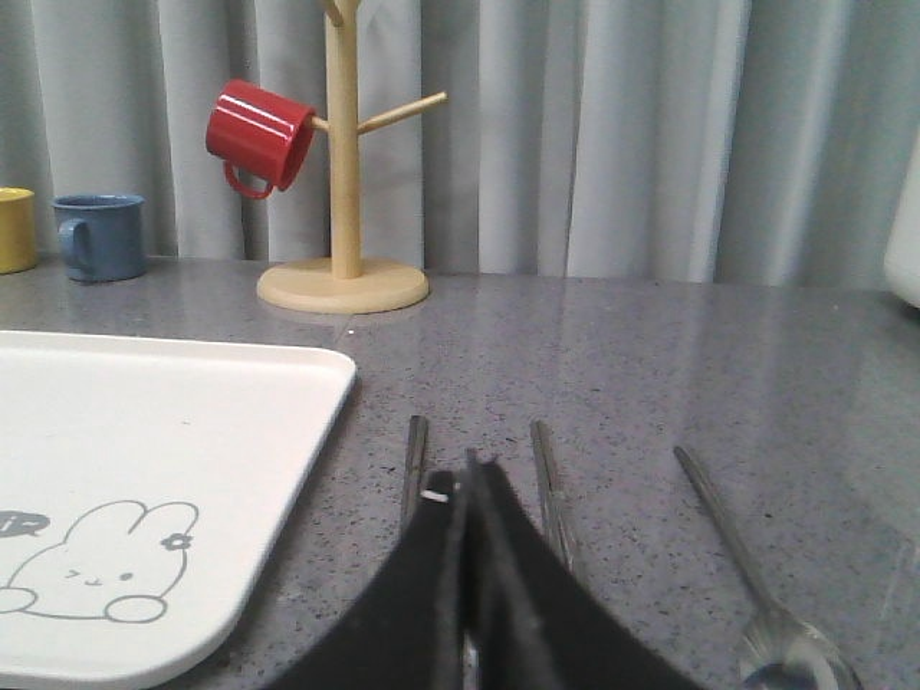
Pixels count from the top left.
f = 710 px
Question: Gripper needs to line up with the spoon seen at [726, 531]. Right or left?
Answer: Right

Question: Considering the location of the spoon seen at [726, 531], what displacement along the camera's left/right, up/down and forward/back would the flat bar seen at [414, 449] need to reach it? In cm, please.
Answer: 13.5cm right, 2.4cm down and 5.8cm back

